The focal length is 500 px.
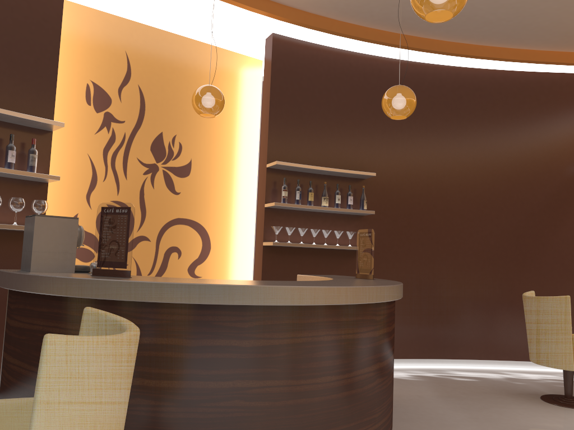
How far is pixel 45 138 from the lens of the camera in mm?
4215

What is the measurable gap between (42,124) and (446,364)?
17.0 feet

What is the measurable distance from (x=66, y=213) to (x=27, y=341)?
99.8 inches

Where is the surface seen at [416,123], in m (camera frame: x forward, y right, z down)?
(6.24, 1.62, -1.15)

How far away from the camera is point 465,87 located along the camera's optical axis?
6.39 meters

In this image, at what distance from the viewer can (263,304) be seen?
251 centimetres

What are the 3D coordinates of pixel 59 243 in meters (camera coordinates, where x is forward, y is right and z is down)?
(3.01, -1.38, 0.17)

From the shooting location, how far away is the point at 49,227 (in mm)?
2973

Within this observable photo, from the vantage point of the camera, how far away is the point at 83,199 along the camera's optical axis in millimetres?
5121

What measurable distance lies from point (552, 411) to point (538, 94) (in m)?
4.01

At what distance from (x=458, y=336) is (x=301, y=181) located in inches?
107

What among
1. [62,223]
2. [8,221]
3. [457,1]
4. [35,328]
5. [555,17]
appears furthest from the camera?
[555,17]

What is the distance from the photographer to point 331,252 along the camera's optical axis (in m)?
5.80

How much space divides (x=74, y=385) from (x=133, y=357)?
0.89ft

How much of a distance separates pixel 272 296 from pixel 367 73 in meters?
4.33

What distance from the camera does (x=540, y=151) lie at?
251 inches

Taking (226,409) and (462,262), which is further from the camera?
(462,262)

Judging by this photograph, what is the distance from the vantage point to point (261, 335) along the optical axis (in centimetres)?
255

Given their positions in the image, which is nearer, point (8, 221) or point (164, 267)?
point (8, 221)

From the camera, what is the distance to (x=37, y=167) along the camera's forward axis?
416 centimetres

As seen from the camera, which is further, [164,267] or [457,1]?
[164,267]

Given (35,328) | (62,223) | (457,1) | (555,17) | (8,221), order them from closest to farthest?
(457,1) < (35,328) < (62,223) < (8,221) < (555,17)

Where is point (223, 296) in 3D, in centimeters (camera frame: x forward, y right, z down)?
(246, -31, 40)
